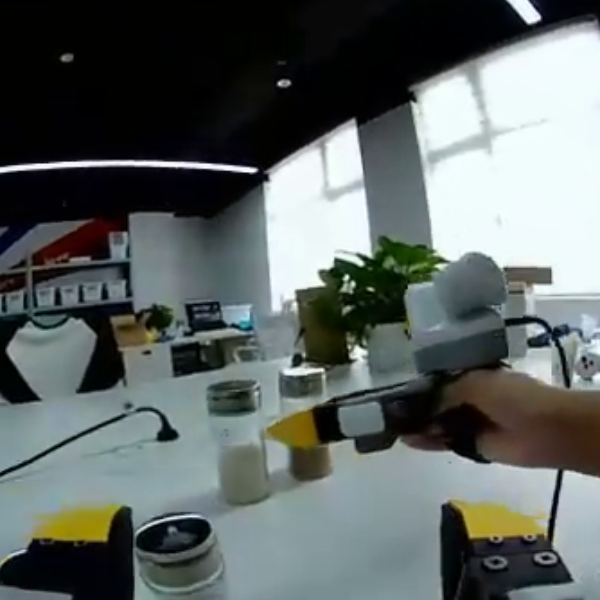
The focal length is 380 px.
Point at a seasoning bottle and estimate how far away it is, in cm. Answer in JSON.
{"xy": [232, 399], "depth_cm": 35.3}
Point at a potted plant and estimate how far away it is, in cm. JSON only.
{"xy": [363, 297], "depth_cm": 98.5}
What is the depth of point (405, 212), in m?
2.691
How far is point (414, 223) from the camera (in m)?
2.649
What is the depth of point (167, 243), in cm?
504.5
